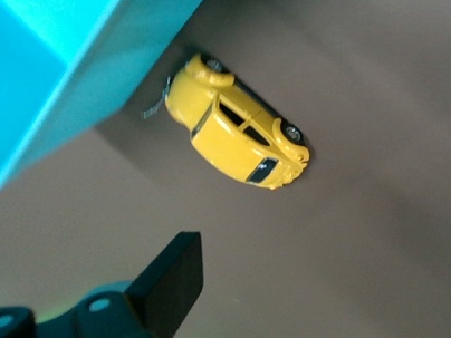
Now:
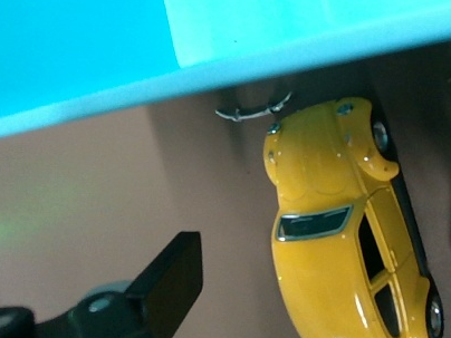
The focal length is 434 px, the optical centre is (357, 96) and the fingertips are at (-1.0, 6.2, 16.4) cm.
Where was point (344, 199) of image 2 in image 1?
[209, 100]
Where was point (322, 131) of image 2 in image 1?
[184, 81]
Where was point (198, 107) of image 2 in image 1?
[133, 121]
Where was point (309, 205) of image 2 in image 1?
[197, 115]
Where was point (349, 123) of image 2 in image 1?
[193, 68]
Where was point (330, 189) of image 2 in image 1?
[202, 101]
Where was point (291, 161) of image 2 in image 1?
[181, 103]
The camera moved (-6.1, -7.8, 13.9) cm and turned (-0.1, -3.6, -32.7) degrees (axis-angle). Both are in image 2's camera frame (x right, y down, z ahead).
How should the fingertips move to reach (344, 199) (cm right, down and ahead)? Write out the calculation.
In image 1: (209, 100)
Lens distortion: small
With the camera's turn undone = (209, 100) rotated by (0.1, 3.6, 32.7) degrees = (258, 28)
Parallax in y = 28 − 199 = -171 px
Pixels from centre = 28 − 96 = -68 px
Depth = (focal length × move down − pixels from centre × move ahead) ÷ parallax = (434 × (-7.8) − (-68) × 13.9) ÷ (-171) = (-3385.2 − (-945.2)) ÷ (-171) = -2440 ÷ (-171) = 14.3 cm
Right of the camera = (x − centre x) × depth ÷ focal length = (344 − 357) × 14.3 ÷ 434 = -0.4 cm
Down from the camera = (y − centre y) × depth ÷ focal length = (199 − 96) × 14.3 ÷ 434 = 3.4 cm
Offset = (right, down, depth) − fingertips = (-0.4, 3.4, 14.3) − (-1.0, 6.2, 16.4) = (0.6, -2.8, -2.1) cm
Between the fingers? no
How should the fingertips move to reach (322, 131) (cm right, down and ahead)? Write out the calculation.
In image 1: (184, 81)
Lens distortion: small
With the camera's turn undone = (184, 81) rotated by (0.1, 3.6, 32.7) degrees = (248, -1)
Parallax in y = -1 − 131 = -132 px
Pixels from centre = -1 − 96 = -97 px
Depth = (focal length × move down − pixels from centre × move ahead) ÷ parallax = (434 × (-7.8) − (-97) × 13.9) ÷ (-132) = (-3385.2 − (-1348.3)) ÷ (-132) = -2036.9 ÷ (-132) = 15.4 cm
Right of the camera = (x − centre x) × depth ÷ focal length = (322 − 357) × 15.4 ÷ 434 = -1.2 cm
Down from the camera = (y − centre y) × depth ÷ focal length = (131 − 96) × 15.4 ÷ 434 = 1.2 cm
Offset = (right, down, depth) − fingertips = (-1.2, 1.2, 15.4) − (-1.0, 6.2, 16.4) = (-0.2, -5.0, -1.0) cm
Between the fingers? no
